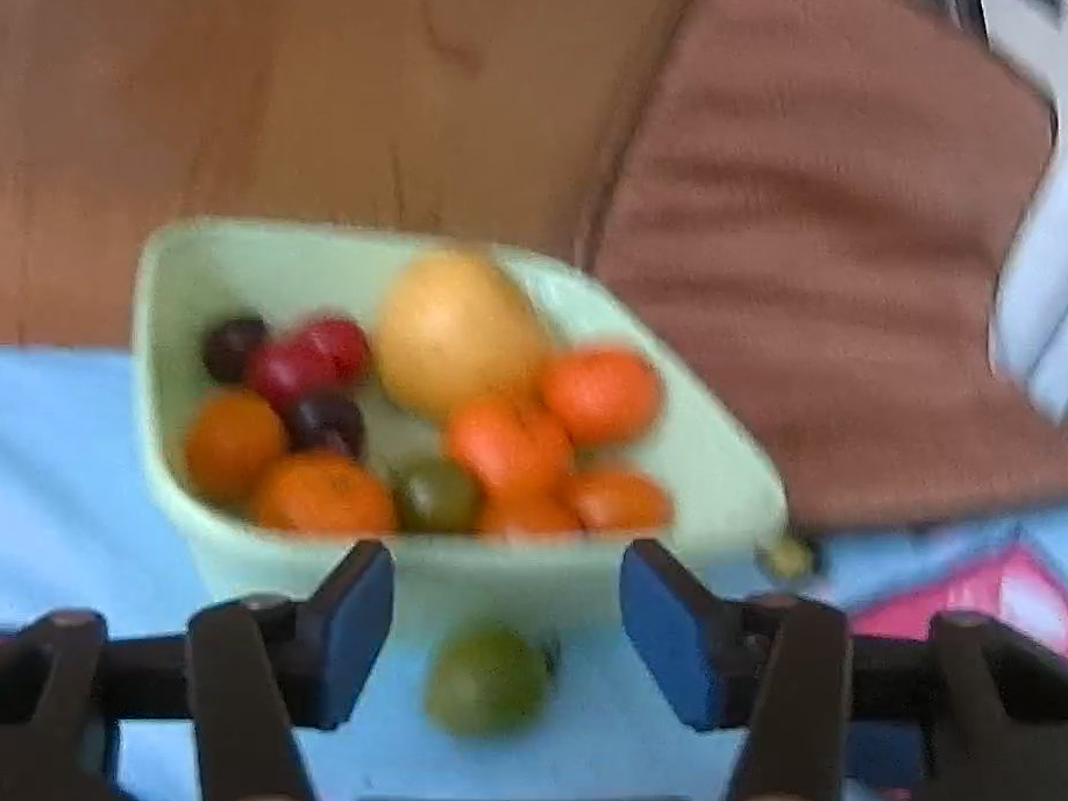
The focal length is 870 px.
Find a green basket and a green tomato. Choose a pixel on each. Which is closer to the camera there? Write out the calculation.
Green basket: pixel (199, 270), depth: about 28.1 cm
Green tomato: pixel (490, 680), depth: about 18.8 cm
Depths: 18.8 < 28.1
Answer: green tomato
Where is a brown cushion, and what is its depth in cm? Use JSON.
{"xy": [826, 176], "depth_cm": 42.7}
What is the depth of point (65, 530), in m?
0.207
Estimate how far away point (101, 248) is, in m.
0.304
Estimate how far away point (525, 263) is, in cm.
33.7
